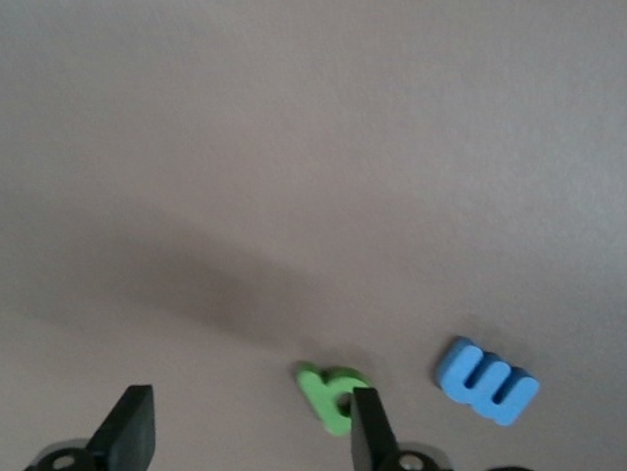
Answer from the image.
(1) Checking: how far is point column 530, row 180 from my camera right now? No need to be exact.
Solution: 20 cm.
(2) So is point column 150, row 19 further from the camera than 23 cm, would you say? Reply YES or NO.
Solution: NO.
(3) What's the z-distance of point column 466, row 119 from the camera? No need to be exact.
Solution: 19 cm.
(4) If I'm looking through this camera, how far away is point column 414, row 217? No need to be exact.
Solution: 20 cm.
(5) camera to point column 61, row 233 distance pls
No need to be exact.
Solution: 20 cm.
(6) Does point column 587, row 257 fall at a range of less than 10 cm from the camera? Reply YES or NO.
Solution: NO.
